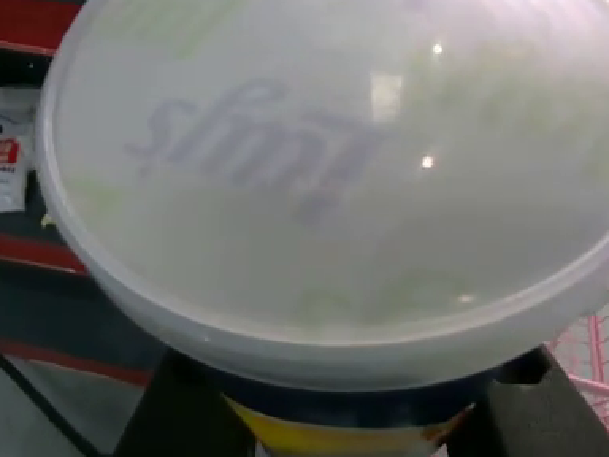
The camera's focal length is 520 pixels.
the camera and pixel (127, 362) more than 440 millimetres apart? Yes.
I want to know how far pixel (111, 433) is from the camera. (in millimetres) Estimated at 1050 millimetres.
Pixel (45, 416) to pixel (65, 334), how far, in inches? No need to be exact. About 7 inches apart.
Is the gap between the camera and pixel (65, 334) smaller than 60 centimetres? No.
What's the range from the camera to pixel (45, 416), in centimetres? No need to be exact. The depth is 107 centimetres.
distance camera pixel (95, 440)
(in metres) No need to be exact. Depth: 1.04 metres.
